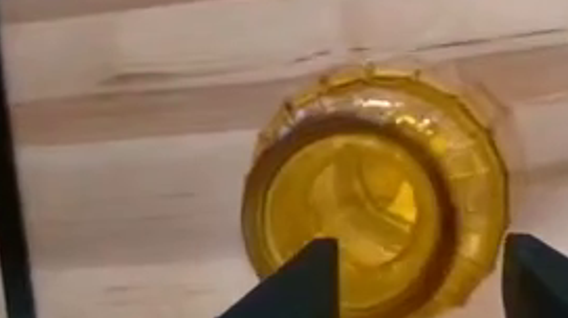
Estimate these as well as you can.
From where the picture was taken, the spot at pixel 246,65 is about 9 in away.
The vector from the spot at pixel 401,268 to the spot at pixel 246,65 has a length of 5 in.
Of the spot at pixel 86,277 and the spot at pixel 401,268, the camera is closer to the spot at pixel 401,268.
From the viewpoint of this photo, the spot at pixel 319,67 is 9 in away.
